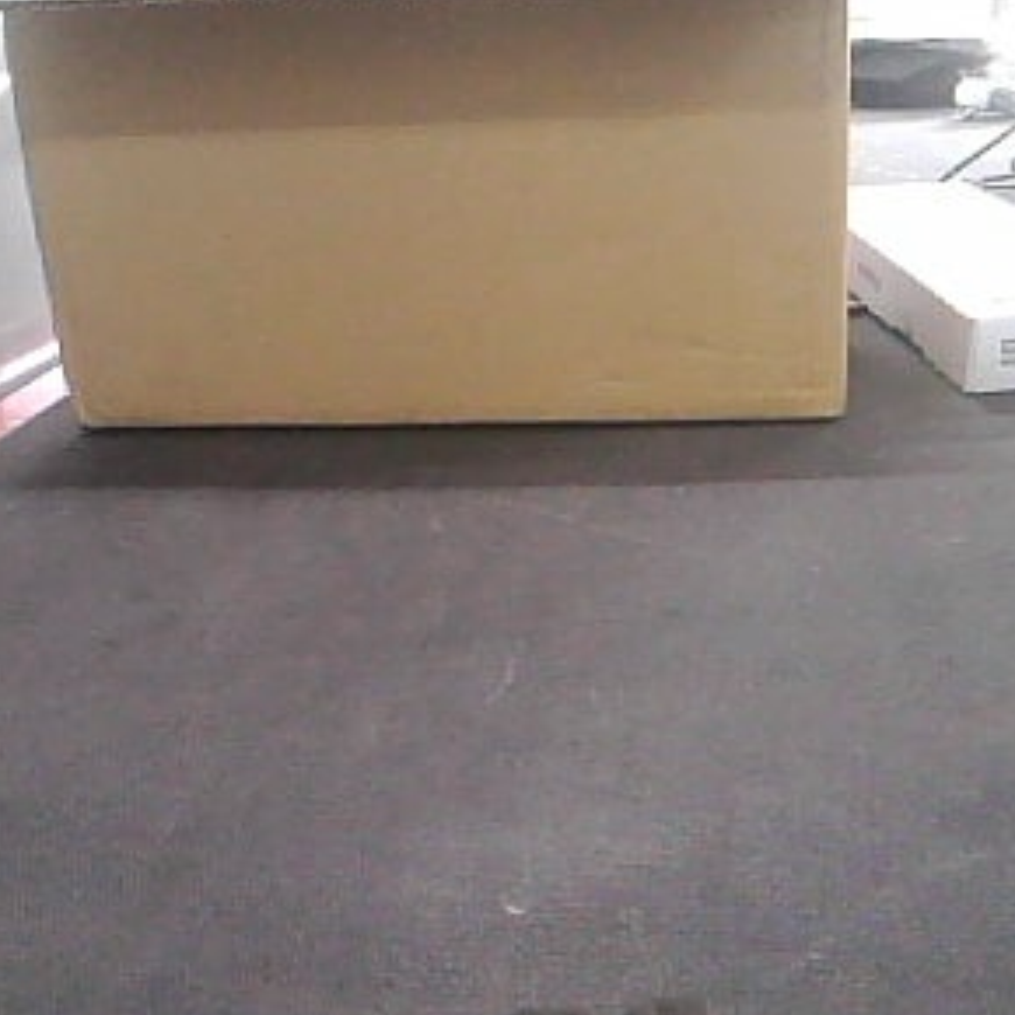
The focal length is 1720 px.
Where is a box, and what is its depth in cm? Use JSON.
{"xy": [477, 190], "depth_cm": 94.2}
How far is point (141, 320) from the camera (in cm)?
99.0
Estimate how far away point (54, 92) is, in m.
0.94
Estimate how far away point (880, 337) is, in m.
1.19
